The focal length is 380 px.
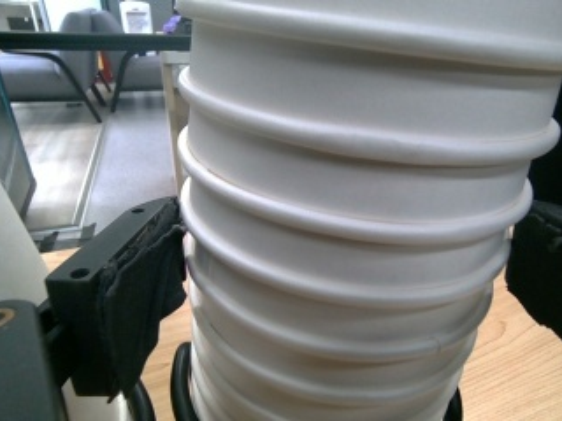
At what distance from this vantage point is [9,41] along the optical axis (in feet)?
2.983

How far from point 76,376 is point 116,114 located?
11.490ft

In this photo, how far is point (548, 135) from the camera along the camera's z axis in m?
0.060

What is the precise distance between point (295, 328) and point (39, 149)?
2.843 m

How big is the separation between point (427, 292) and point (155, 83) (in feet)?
10.878

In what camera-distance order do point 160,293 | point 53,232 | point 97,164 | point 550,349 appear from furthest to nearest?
point 97,164 → point 53,232 → point 550,349 → point 160,293

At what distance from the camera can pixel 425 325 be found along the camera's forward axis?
67mm

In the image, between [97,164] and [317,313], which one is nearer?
[317,313]

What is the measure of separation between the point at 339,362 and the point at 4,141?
1848 millimetres

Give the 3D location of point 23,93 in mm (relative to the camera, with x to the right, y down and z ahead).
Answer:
(-1755, -800, 2717)

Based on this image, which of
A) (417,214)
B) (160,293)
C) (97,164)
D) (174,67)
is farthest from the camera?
(97,164)

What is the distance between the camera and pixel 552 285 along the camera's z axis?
0.265ft

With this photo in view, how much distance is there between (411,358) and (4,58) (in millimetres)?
3371

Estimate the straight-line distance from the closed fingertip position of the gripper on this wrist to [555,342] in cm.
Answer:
31.9

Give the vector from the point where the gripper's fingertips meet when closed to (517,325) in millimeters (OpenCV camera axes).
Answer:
(197, 103, 220)

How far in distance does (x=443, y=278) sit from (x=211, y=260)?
4.3 cm

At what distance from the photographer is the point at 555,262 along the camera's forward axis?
79 mm

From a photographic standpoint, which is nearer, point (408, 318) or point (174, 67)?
point (408, 318)

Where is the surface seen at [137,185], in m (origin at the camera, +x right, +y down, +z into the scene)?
(-0.755, -0.135, 2.076)

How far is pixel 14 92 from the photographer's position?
2.686 meters

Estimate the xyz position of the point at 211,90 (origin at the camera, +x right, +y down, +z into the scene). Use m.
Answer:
(-0.011, -0.019, 0.062)

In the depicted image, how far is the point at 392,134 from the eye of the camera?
0.167 ft

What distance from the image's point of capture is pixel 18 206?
1.607 meters

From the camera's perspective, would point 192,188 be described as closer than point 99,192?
Yes

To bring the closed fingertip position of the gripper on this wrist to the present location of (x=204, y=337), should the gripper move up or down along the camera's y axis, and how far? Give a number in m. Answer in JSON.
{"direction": "down", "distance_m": 0.027}

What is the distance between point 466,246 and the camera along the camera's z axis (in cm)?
6.1

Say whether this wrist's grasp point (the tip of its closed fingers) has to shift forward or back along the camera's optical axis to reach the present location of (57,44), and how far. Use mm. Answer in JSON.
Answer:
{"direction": "forward", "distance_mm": 829}
